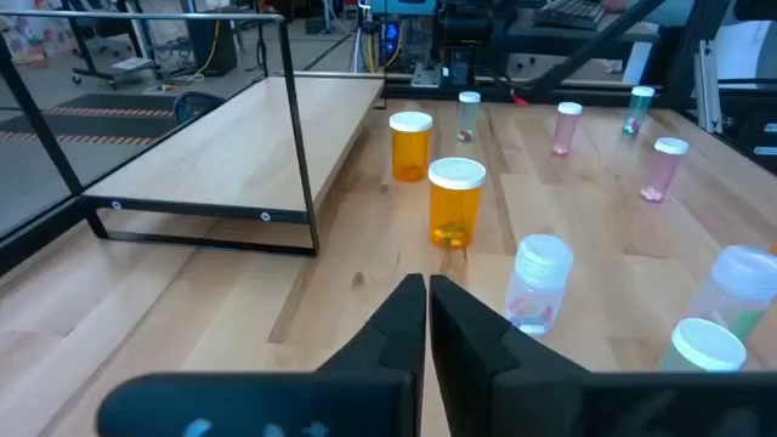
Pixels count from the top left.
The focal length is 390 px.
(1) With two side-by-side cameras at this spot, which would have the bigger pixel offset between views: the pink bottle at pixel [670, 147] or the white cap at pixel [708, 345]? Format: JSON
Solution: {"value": "the white cap"}
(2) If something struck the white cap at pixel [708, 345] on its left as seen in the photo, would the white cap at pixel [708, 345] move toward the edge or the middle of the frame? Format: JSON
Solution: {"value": "the edge"}
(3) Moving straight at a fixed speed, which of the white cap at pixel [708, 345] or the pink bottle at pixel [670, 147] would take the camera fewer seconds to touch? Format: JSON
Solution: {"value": "the white cap"}
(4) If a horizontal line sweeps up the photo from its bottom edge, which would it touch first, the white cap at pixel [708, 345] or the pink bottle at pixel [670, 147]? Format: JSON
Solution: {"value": "the white cap"}
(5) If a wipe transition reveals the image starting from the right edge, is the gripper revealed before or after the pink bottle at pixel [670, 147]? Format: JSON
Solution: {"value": "after"}
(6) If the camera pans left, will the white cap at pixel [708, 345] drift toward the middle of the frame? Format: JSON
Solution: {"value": "no"}
